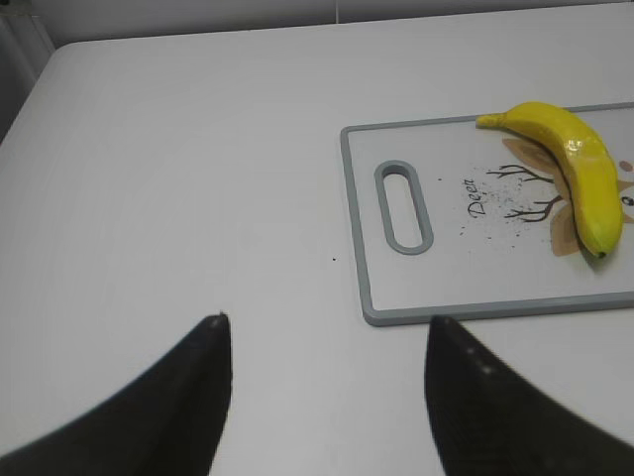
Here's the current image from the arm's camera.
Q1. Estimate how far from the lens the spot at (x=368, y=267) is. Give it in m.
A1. 0.397 m

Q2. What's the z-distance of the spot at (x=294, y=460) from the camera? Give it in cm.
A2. 31.4 cm

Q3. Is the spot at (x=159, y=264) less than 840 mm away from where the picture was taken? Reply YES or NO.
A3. YES

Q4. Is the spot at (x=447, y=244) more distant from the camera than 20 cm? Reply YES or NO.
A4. YES

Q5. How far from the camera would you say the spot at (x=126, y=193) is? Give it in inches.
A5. 18.6 in

